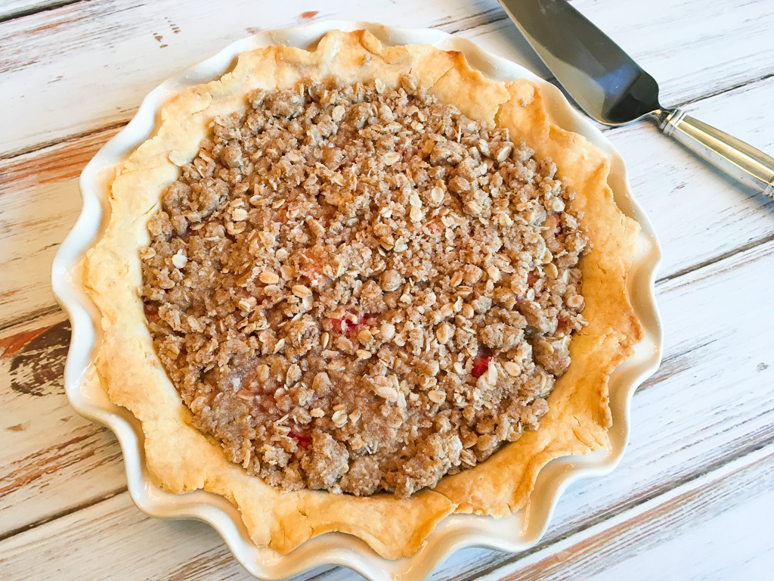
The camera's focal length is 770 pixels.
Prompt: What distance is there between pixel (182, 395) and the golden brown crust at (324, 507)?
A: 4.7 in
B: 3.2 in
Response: B

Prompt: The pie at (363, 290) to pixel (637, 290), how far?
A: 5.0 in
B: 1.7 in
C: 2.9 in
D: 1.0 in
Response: A

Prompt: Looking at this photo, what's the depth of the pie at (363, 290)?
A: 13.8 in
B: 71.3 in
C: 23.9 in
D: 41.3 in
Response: A

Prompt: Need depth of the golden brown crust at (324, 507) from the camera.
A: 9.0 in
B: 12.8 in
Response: B

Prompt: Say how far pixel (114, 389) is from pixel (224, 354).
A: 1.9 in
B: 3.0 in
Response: A

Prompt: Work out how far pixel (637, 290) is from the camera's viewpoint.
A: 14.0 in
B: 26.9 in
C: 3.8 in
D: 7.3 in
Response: A

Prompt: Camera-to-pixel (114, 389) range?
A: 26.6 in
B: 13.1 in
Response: B

